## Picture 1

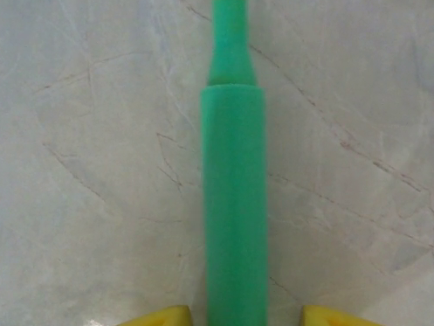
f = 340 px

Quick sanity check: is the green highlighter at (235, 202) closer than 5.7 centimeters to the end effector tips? Yes
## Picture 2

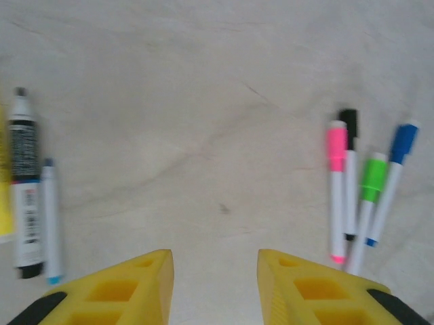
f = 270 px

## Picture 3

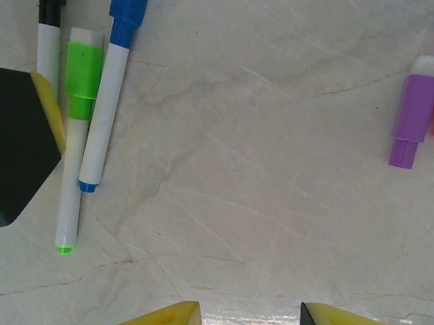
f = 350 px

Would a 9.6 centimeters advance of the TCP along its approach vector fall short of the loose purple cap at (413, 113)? No
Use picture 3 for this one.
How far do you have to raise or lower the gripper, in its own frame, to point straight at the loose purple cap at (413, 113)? Up by 4 centimeters
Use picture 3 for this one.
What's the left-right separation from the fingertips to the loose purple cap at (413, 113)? Right by 6 centimeters
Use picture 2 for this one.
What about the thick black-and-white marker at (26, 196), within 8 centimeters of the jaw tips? No
